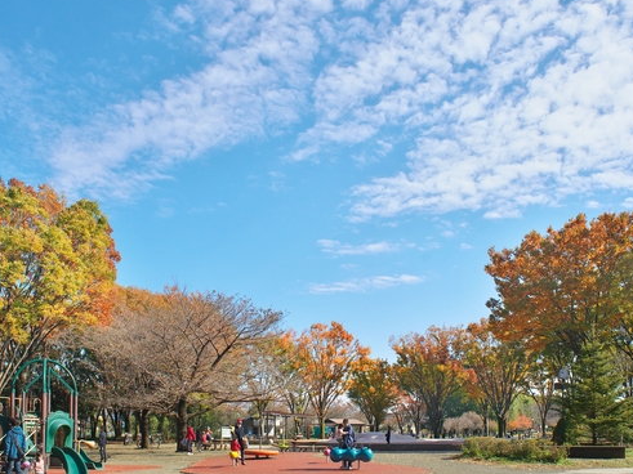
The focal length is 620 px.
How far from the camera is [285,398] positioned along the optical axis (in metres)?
35.0

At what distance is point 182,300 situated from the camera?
3110cm

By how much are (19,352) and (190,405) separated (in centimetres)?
855

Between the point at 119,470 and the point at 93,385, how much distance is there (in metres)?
19.4

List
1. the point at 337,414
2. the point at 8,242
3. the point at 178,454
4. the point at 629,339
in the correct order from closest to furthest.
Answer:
1. the point at 8,242
2. the point at 178,454
3. the point at 629,339
4. the point at 337,414

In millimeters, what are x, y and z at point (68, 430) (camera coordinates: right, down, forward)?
(-7019, 5503, 17210)

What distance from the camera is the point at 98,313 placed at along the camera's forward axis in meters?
28.0

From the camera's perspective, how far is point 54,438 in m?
17.9

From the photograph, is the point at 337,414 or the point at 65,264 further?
the point at 337,414

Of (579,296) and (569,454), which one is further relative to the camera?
(579,296)

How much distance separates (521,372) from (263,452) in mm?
25414

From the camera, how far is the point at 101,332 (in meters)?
28.9

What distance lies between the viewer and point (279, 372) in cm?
3320

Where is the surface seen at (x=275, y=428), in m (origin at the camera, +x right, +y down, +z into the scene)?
(-4.24, 19.64, 62.92)

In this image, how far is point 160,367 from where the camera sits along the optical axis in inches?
1139

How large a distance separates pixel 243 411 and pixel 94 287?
98.7 feet

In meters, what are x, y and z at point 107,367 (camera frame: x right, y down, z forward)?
(-10.58, 6.63, 30.93)

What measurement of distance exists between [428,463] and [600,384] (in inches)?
316

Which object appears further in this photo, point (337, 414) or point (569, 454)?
point (337, 414)

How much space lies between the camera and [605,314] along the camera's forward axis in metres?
29.3

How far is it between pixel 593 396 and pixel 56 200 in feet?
80.0

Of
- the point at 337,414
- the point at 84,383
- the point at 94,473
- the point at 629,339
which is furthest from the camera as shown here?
the point at 337,414

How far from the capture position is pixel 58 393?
4185cm
